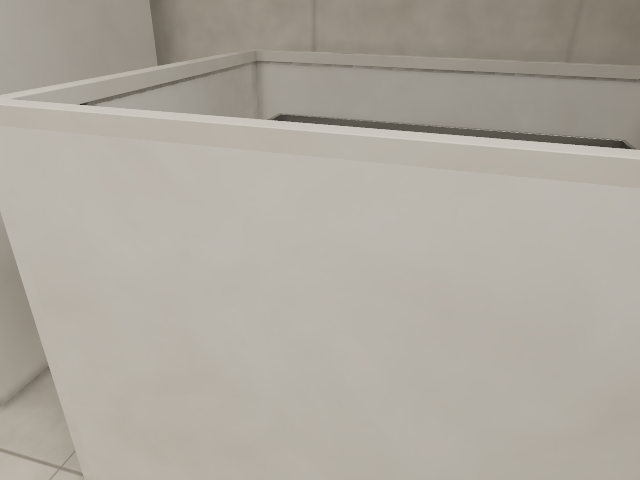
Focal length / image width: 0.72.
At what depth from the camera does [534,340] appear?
28.29 inches

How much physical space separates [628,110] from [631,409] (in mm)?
1276

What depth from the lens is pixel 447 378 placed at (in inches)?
31.27

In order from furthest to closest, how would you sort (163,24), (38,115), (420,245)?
(163,24) > (38,115) > (420,245)

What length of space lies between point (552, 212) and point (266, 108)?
5.013ft

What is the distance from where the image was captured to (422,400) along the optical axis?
2.722 feet

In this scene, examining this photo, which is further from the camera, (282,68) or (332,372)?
(282,68)

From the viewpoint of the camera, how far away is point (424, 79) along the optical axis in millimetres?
1745

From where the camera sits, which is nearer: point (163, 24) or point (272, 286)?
point (272, 286)

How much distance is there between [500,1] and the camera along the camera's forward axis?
5.706ft

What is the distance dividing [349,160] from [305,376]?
433 mm

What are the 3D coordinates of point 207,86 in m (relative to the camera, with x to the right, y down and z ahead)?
(-0.374, -0.510, 1.549)

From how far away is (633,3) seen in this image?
1.635 meters

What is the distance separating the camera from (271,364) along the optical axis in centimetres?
89.3

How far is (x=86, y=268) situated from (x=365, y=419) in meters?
0.618

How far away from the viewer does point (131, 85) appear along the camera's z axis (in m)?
1.170

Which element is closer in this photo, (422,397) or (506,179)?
(506,179)

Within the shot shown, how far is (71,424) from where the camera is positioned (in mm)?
1171

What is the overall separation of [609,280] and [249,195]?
54.0 centimetres

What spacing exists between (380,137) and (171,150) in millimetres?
338

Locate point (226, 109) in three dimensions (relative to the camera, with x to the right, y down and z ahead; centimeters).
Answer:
(-34.2, -47.7, 170.2)

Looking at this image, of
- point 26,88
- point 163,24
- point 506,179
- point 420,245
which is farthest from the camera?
point 163,24

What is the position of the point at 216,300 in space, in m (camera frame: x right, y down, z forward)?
(-0.191, 0.112, 0.861)
